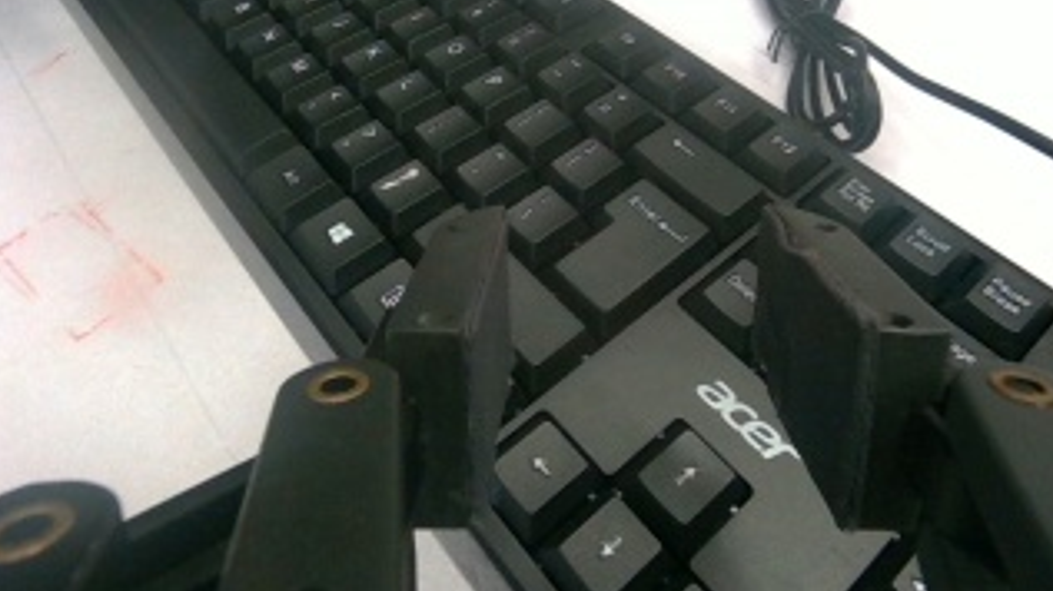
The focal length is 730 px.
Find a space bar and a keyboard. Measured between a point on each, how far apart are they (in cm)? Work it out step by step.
Space bar: at (207, 84), depth ≈ 20.3 cm
Keyboard: at (393, 74), depth ≈ 20.4 cm
Difference in the image plane ≈ 5.2 cm
Depth difference = 20.4 − 20.3 = 0.1 cm
Straight-line distance = √(difference in the image plane² + depth difference²) = √(5.2² + 0.1²) = 5.2 cm
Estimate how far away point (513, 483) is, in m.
0.131
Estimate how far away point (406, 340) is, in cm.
7.3
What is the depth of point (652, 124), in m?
0.191
